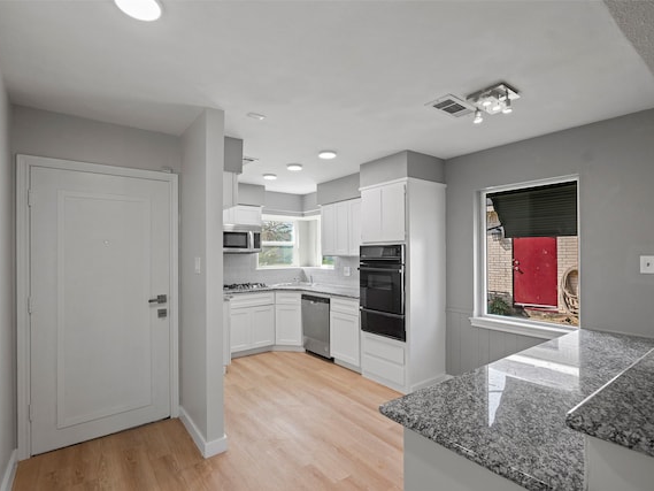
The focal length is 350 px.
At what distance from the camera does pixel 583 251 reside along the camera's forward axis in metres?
2.88

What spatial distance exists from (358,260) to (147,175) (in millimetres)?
2942

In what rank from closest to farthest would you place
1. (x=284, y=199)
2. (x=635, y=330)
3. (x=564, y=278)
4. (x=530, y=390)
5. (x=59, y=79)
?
(x=530, y=390) → (x=59, y=79) → (x=635, y=330) → (x=564, y=278) → (x=284, y=199)

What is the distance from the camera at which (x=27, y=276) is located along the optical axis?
2.31 m

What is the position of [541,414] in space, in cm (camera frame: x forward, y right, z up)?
(121, 71, -56)

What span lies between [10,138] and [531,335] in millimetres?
4287

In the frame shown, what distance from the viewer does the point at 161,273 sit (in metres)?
2.82

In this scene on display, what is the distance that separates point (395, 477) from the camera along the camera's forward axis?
7.27 ft

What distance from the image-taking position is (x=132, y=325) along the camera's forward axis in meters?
2.70

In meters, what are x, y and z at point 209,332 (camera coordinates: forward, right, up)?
(2.39, -0.81, -0.60)

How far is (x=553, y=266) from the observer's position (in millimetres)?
3266

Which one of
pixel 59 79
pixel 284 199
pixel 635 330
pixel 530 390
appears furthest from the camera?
pixel 284 199

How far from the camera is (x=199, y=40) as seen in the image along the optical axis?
1663mm

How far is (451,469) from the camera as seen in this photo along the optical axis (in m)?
1.03

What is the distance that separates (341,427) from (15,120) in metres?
3.24

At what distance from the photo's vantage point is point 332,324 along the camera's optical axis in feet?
14.6

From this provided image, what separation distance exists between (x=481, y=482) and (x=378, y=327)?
113 inches

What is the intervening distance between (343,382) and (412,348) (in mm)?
855

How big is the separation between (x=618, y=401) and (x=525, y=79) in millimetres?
2007

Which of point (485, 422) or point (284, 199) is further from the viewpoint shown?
point (284, 199)

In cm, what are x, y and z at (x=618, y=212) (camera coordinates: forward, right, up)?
(270, 216, 25)

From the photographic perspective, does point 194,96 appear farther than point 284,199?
No

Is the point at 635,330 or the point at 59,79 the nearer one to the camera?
the point at 59,79
